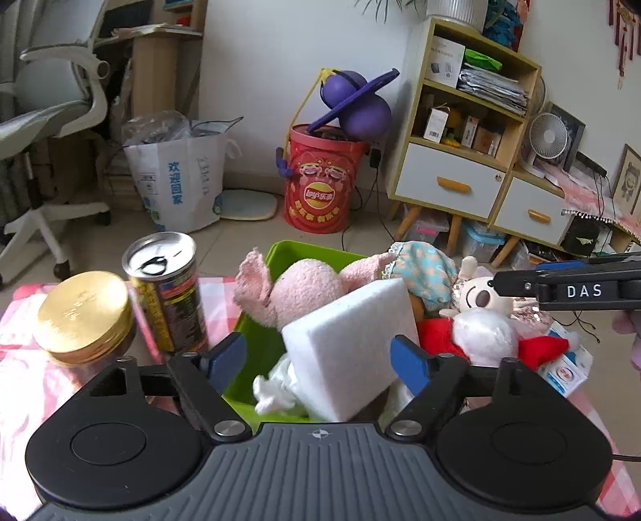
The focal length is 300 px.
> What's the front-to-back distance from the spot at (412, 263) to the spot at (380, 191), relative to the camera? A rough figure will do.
Close to 827 mm.
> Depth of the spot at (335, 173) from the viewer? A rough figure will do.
Roughly 940 mm.
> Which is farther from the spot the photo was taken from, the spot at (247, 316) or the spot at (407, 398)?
I think the spot at (247, 316).
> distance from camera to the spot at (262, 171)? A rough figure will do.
I'd say 1193 mm.
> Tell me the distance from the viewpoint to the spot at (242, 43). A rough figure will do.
Roughly 872 mm from the viewpoint.
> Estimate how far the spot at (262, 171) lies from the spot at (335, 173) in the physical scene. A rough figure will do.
398 mm
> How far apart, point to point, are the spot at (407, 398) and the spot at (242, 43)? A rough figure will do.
The distance is about 1223 mm.
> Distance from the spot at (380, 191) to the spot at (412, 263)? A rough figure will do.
approx 891 mm
